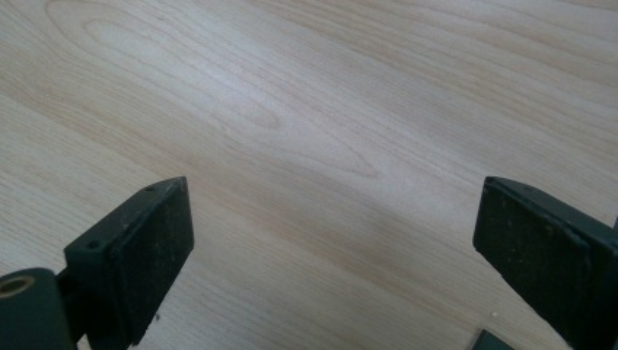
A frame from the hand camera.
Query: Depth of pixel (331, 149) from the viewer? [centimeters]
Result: Its depth is about 14.1 cm.
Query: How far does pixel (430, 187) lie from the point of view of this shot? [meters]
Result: Around 0.139 m.
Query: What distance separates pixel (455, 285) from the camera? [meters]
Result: Maybe 0.133 m.
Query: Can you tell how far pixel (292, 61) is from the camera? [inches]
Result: The depth is 5.8 in.
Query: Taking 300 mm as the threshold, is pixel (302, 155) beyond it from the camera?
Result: No
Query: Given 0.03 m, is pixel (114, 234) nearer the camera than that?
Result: No
